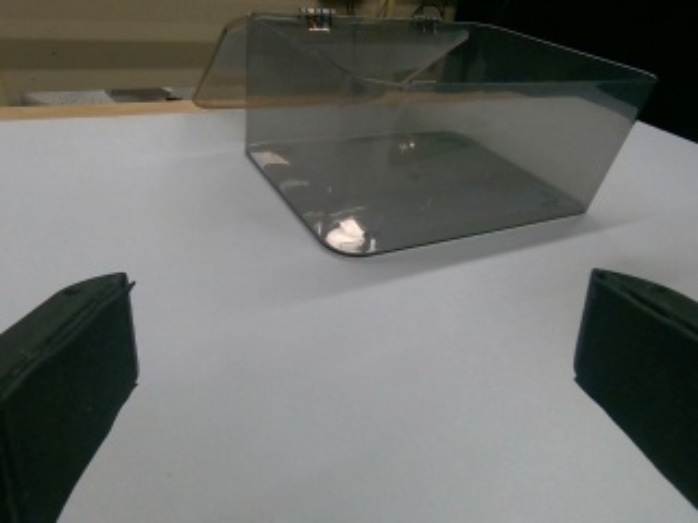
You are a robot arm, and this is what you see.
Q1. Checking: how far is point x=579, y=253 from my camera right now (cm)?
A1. about 32 cm

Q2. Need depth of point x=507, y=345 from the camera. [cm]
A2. about 23 cm

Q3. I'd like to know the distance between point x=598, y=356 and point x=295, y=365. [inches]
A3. about 5 in

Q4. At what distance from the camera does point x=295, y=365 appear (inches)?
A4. about 8 in

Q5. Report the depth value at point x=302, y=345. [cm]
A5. about 21 cm

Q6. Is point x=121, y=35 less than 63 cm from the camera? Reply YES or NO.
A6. NO

